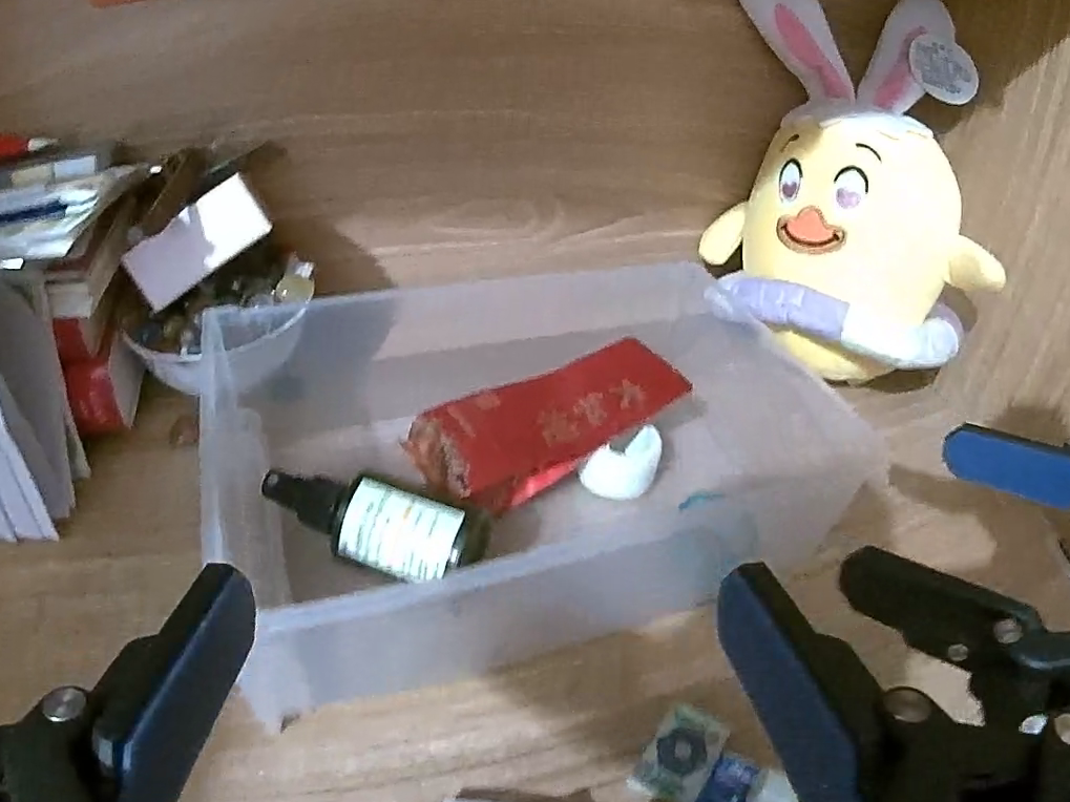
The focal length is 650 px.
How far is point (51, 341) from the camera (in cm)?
24.5
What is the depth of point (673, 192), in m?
0.421
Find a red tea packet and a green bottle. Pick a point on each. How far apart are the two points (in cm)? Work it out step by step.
Red tea packet: at (496, 445), depth ≈ 28.0 cm
Green bottle: at (408, 535), depth ≈ 22.3 cm
Difference in the image plane ≈ 4.2 cm
Depth difference = 28.0 - 22.3 = 5.7 cm
Distance = sqrt(difference in the image plane^2 + depth difference^2) = sqrt(4.2^2 + 5.7^2) = 7.1 cm
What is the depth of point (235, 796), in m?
0.180
